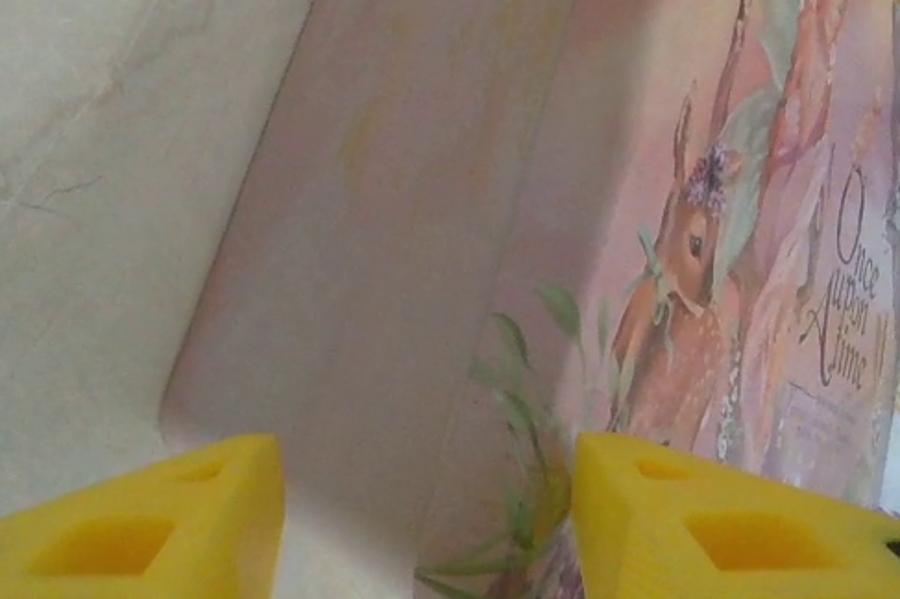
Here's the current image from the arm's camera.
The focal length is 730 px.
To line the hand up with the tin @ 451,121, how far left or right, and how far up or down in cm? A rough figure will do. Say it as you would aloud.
Zero centimetres to the right / three centimetres up
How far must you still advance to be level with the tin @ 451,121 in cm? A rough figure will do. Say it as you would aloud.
Five centimetres
